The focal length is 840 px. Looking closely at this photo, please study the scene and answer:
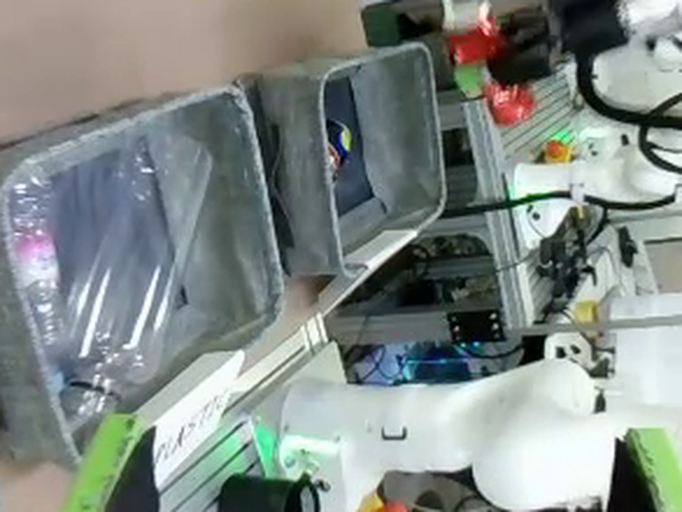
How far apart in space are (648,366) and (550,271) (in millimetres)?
397

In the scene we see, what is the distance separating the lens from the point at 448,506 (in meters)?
3.042

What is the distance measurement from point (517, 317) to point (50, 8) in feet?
5.680

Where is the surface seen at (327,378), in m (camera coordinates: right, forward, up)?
(-0.020, 1.210, -0.176)

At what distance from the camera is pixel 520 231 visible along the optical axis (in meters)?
2.067

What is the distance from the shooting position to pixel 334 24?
1046mm

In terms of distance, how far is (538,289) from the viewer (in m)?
2.294

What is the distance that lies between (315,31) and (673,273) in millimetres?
2540

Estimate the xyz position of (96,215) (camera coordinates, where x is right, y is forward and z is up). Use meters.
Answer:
(-0.201, 0.676, 0.033)

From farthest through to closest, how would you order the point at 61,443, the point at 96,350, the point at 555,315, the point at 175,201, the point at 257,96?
the point at 555,315 > the point at 257,96 > the point at 175,201 > the point at 96,350 > the point at 61,443

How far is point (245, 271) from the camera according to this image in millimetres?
756

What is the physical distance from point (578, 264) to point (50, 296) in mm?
2083

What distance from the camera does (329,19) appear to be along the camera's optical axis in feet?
3.407

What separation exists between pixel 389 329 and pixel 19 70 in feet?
5.798

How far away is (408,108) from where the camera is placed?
1062 millimetres

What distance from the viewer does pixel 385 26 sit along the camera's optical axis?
2.115 metres

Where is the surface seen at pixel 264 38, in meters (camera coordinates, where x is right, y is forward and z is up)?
(-0.085, 0.909, 0.240)

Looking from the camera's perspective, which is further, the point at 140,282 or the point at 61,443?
the point at 140,282

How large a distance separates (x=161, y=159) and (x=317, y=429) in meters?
0.487

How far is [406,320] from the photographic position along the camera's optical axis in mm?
2288

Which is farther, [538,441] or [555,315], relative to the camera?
[555,315]

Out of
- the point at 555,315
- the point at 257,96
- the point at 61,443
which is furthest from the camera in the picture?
the point at 555,315

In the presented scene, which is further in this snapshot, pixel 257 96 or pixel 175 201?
pixel 257 96
